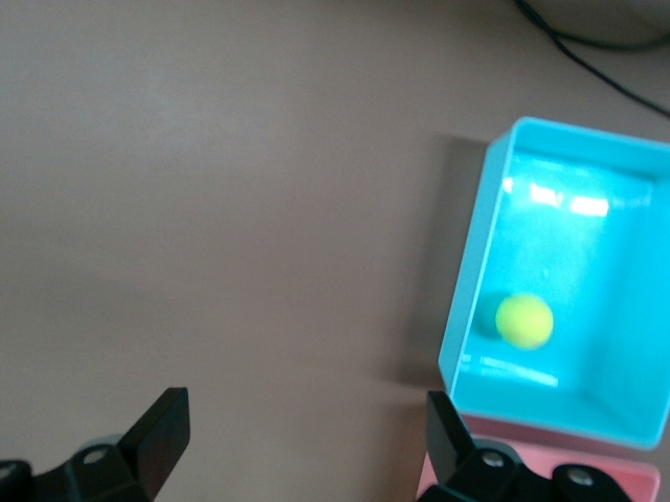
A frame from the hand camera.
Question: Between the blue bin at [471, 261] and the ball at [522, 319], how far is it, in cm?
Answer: 9.1 cm

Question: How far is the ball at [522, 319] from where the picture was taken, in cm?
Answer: 47.3 cm

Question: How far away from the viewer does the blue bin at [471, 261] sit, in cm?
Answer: 47.1 cm

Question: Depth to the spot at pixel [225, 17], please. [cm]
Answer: 48.9 cm

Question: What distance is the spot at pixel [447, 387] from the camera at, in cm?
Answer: 45.9 cm

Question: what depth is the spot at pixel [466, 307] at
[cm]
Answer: 44.9 cm

